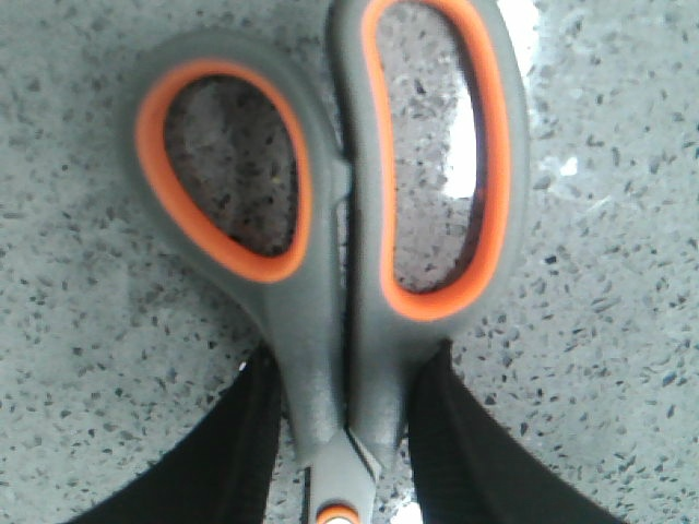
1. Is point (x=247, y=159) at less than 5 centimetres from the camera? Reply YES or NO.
NO.
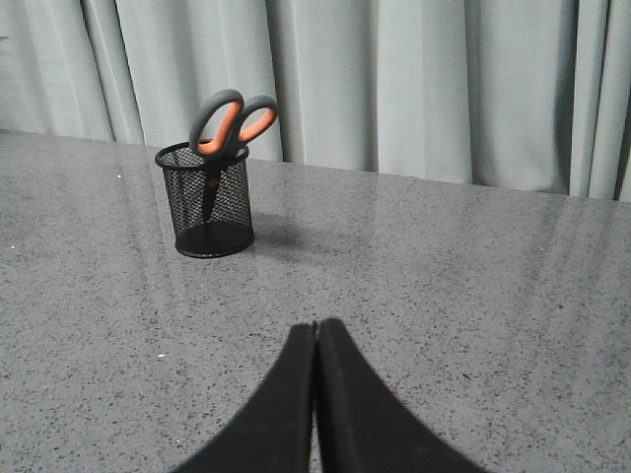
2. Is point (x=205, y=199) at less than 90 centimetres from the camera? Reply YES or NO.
YES.
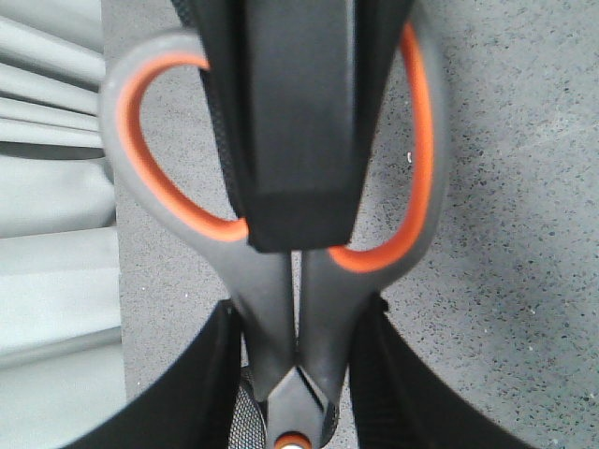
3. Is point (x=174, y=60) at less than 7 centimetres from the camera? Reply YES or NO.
NO.
